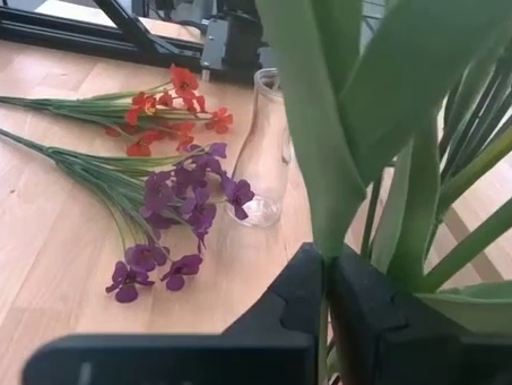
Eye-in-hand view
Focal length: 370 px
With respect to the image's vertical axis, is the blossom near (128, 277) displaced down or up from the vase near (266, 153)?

down

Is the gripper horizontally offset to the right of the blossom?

yes

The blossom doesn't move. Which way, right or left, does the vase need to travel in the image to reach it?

left

